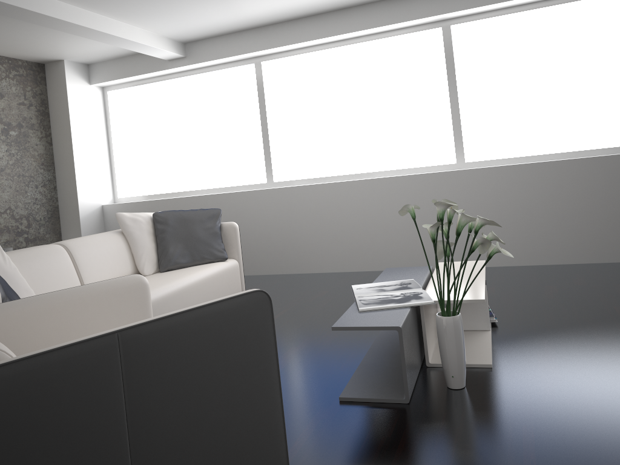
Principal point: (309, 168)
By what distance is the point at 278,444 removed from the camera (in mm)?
1511

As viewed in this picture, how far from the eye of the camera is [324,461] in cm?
180

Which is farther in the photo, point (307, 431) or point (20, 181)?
point (20, 181)

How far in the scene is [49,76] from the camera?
5913 mm

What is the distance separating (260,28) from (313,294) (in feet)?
8.90

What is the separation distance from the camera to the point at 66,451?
3.65 feet

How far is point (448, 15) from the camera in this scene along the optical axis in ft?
15.7

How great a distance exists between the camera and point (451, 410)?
6.78ft

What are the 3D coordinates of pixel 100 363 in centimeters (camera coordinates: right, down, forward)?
(-46, 43, 118)

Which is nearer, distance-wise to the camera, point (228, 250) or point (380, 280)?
point (380, 280)

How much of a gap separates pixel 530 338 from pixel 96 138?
511 centimetres

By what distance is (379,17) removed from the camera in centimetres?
495

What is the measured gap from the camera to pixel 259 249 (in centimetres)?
545

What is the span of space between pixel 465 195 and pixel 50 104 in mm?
4525

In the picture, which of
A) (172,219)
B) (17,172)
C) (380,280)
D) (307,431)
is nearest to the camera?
(307,431)

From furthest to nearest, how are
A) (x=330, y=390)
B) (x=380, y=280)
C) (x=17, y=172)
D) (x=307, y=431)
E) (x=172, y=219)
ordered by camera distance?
(x=17, y=172) > (x=172, y=219) > (x=380, y=280) > (x=330, y=390) > (x=307, y=431)

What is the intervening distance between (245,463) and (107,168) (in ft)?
17.7

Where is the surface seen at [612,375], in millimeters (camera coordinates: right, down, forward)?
(1263, 865, 2226)

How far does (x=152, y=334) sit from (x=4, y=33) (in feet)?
14.7

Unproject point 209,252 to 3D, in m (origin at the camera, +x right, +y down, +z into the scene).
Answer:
(-0.76, 0.64, 4.03)

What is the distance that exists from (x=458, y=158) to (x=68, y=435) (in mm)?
4303

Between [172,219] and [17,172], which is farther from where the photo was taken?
[17,172]

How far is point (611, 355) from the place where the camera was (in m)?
2.44
